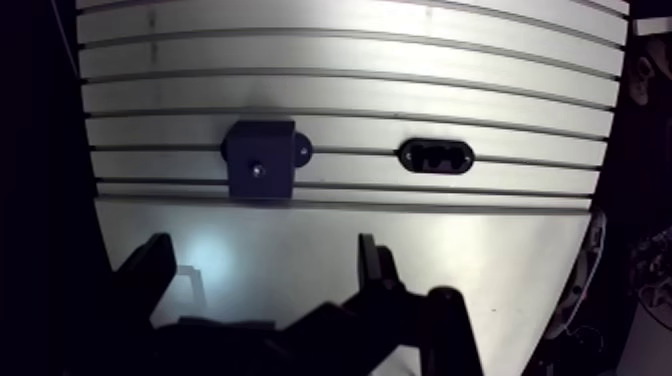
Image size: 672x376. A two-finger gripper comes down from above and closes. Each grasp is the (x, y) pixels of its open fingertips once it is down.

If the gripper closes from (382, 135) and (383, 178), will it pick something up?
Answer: No

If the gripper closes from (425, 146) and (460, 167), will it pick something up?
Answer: No

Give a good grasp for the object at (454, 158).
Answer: [[434, 181], [443, 130]]

